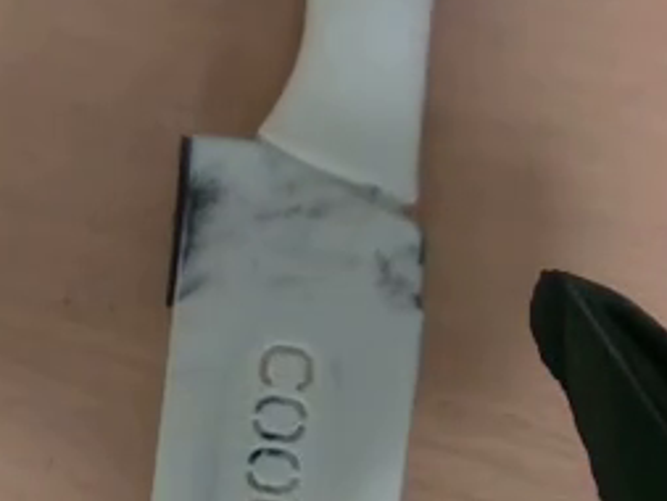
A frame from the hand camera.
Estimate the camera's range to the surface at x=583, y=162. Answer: 20.1 cm.
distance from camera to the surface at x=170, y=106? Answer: Looks like 18.6 cm.
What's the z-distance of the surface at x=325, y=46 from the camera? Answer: 17.6 cm or so.
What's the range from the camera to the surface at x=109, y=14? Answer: It's 18.7 cm away.
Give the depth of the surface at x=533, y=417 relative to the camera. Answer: It's roughly 19.1 cm from the lens.
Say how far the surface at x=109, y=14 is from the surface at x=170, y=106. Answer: They're about 2.5 cm apart.
